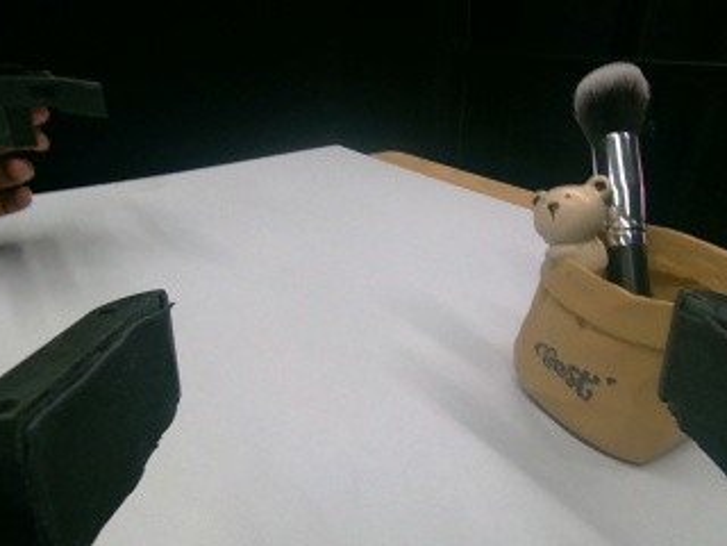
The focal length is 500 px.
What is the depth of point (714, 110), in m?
1.625
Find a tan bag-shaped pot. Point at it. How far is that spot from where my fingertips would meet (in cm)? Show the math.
Where the fingertips would meet: pixel (410, 301), depth ≈ 11.2 cm
Tan bag-shaped pot: pixel (591, 340), depth ≈ 19.1 cm
Ahead = object depth - fingertip depth = 19.1 - 11.2 = 7.9 cm
Right of the fingertips ≈ 7.7 cm
Down from the fingertips ≈ 2.0 cm
Straight-line distance = √(ahead² + right² + down²) = √(7.9² + 7.7² + 2.0²) = 11.2 cm
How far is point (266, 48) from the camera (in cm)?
105.0
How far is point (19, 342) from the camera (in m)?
0.283
